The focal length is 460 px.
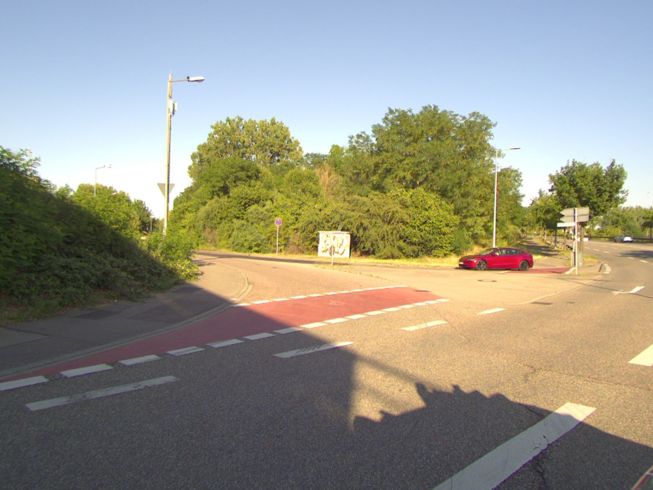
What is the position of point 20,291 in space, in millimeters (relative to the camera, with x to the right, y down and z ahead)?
(-5717, 826, 8139)

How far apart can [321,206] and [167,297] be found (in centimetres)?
3303

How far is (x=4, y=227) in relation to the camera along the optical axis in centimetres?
877

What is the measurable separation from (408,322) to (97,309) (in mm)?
6209

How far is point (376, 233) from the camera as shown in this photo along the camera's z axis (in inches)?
1423

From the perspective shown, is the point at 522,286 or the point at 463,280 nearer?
the point at 522,286

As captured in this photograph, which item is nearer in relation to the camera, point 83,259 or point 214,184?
point 83,259

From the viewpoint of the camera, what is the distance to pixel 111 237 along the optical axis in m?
12.4

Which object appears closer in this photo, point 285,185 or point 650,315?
point 650,315

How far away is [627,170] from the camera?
3718 cm

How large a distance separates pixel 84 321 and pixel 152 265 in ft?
17.5

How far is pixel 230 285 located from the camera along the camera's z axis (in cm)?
1378

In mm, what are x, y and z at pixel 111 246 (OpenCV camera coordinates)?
(-6213, 54, 12769)

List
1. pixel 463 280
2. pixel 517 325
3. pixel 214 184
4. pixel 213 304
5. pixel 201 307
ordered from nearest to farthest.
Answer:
pixel 517 325, pixel 201 307, pixel 213 304, pixel 463 280, pixel 214 184

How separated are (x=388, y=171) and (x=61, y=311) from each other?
51.3 meters

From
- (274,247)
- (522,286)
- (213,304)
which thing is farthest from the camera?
(274,247)

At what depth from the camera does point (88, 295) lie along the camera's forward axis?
9.33 meters

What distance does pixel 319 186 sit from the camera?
4620cm

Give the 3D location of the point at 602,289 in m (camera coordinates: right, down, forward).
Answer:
(9.33, 1.47, 16.29)

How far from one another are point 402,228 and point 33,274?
29855mm

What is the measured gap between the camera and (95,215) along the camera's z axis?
40.7 ft

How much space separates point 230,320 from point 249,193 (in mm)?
36668

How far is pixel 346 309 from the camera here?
33.5 ft
